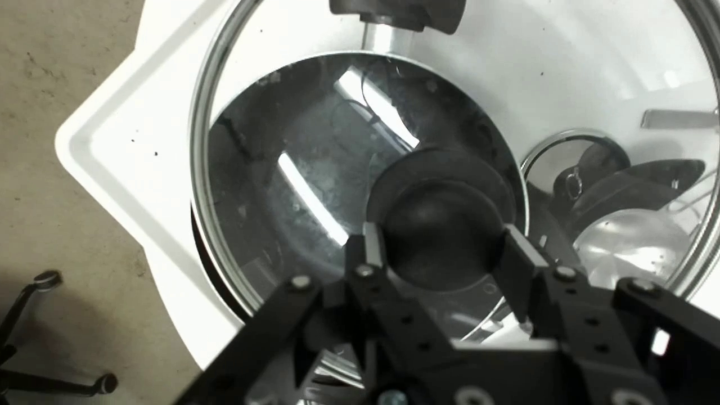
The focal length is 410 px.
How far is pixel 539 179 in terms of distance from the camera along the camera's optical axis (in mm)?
366

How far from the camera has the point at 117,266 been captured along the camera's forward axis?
4.663 feet

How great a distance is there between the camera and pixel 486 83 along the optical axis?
364 millimetres

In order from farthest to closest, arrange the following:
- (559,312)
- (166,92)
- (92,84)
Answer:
(92,84) > (166,92) > (559,312)

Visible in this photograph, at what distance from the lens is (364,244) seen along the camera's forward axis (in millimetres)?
150

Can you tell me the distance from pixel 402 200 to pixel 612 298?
0.262 feet

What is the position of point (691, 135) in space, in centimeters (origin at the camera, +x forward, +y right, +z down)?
(35.1, 28.0, -5.8)

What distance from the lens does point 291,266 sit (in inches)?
10.02

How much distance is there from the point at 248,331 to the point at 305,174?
0.15 metres

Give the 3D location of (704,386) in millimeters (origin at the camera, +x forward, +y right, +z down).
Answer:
(99, 82, 44)

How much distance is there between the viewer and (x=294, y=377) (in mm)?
100

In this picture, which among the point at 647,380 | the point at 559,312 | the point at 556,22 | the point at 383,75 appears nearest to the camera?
the point at 647,380

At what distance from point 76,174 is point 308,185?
304 millimetres

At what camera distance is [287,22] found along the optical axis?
36.7cm

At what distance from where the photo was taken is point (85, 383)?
5.234 ft

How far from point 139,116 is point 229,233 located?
236mm

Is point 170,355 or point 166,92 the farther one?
point 170,355

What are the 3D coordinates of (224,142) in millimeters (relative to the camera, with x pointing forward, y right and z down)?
(238, -79, -35)

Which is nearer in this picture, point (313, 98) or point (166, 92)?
point (313, 98)

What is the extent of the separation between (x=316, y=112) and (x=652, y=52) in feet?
0.97

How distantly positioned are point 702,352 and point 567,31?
31.6cm

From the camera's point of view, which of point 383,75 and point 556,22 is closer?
point 383,75

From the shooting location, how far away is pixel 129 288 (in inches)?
57.07
